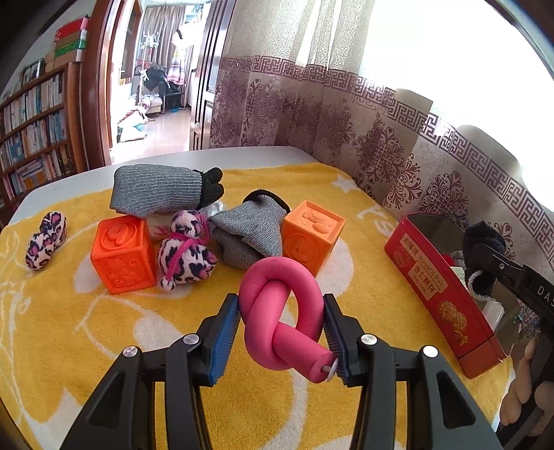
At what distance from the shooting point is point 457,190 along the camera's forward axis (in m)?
0.299

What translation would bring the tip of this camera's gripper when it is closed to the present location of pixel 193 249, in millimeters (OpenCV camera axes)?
(-72, -30, 37)

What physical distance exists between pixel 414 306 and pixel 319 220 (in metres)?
0.160

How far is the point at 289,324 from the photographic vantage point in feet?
0.590

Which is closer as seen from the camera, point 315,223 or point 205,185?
point 205,185

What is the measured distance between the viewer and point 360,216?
1.112 ft

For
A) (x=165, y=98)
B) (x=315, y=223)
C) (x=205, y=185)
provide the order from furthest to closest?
(x=165, y=98)
(x=315, y=223)
(x=205, y=185)

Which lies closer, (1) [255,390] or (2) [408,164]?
(1) [255,390]

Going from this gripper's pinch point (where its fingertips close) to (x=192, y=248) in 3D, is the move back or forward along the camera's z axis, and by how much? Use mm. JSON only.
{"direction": "forward", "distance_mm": 36}

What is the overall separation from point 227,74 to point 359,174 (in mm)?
602

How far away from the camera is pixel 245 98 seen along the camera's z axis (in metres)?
0.467

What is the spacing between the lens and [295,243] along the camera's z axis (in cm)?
21.2

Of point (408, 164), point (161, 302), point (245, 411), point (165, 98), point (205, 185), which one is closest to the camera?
point (245, 411)

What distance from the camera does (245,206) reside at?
0.717ft

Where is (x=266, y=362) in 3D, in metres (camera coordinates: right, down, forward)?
(-0.007, 0.057, 0.090)

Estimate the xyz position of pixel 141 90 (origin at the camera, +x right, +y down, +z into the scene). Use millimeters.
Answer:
(-2386, -2641, 2348)

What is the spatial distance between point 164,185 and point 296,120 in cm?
48.1

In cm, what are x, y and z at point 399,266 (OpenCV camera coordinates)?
(16.3, 3.1, 26.0)

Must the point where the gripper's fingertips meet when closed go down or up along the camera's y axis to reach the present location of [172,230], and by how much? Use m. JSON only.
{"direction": "up", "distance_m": 0.047}

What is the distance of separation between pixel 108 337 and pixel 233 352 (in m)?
0.114

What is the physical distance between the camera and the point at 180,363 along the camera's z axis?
61 mm

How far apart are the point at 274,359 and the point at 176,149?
2.532 m

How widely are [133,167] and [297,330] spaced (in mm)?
185

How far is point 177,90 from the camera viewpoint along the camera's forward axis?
296.9 cm

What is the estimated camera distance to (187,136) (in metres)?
2.327

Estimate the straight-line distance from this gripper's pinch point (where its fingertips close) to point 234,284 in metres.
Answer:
0.082

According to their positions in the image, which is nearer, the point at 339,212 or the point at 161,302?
the point at 161,302
